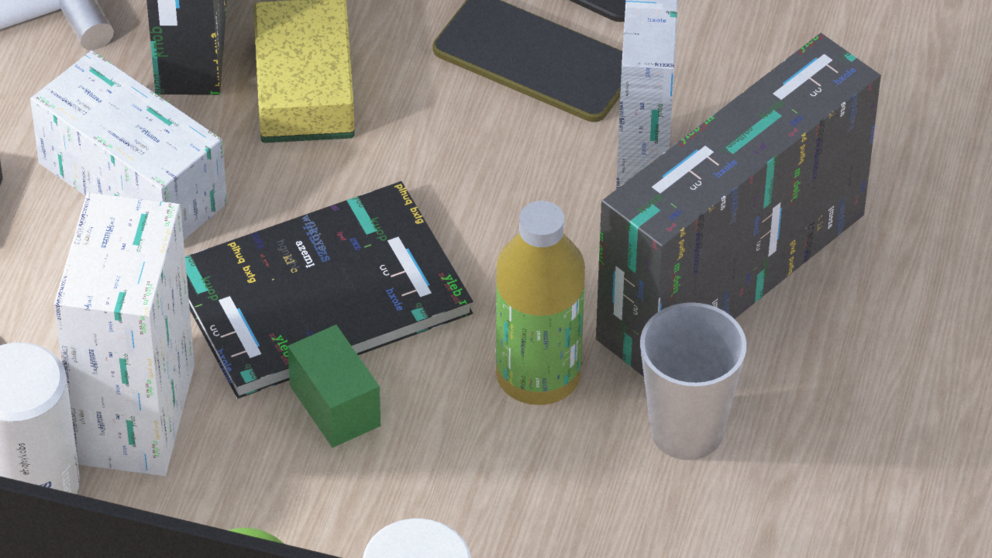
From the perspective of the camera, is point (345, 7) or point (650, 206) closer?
point (650, 206)

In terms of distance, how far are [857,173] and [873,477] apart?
0.764 feet

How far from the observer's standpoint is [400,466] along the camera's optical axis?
2699mm

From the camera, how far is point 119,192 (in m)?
2.810

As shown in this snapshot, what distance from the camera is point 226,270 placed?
279.0 centimetres

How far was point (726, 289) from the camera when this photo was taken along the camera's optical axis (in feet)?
8.999

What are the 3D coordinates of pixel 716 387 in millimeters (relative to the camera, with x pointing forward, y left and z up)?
(2629, -148, -73)

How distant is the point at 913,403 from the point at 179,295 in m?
0.518

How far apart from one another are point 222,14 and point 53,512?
872 millimetres

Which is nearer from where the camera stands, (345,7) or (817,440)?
(817,440)

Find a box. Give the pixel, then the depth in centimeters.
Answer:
(127,142), 278.9 centimeters

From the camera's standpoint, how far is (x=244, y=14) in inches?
116.83

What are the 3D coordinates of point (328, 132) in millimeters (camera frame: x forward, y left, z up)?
(2881, 123, 108)

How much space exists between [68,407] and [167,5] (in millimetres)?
367

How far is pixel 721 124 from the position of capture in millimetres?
2696

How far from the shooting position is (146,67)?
9.621 feet

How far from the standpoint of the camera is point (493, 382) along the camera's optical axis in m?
2.746

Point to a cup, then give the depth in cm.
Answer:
(690,377), 271.3 cm
